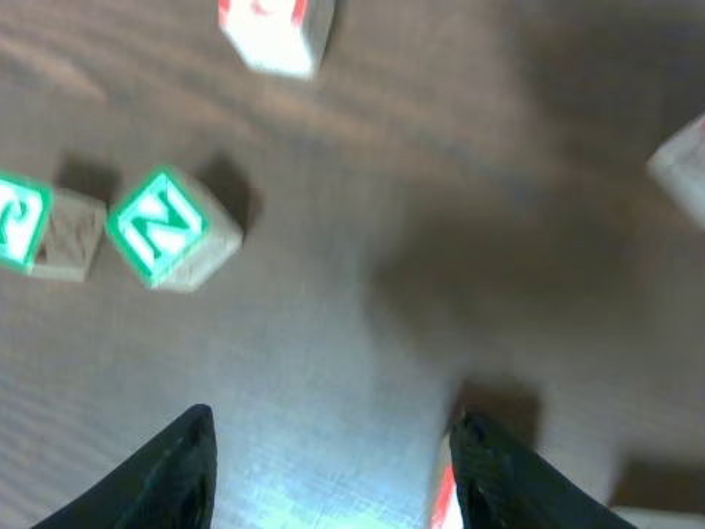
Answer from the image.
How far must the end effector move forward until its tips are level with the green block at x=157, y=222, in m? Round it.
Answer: 0.08 m
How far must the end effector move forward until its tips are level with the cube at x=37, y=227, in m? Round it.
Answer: 0.08 m
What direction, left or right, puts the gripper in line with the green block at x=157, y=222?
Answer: Left
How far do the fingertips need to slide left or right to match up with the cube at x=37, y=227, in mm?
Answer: 101 mm to the left
